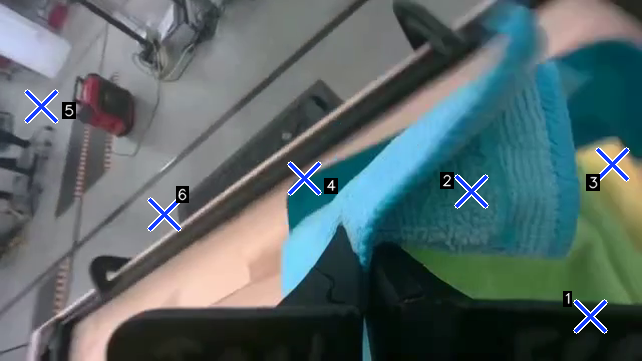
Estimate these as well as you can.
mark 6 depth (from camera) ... 213.1 centimeters
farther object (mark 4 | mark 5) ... Mark 5
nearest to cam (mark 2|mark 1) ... Mark 1
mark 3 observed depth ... 19.0 centimeters
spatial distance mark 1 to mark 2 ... 7.5 centimeters
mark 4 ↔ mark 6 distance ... 210.4 centimeters
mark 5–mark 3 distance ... 556.4 centimeters
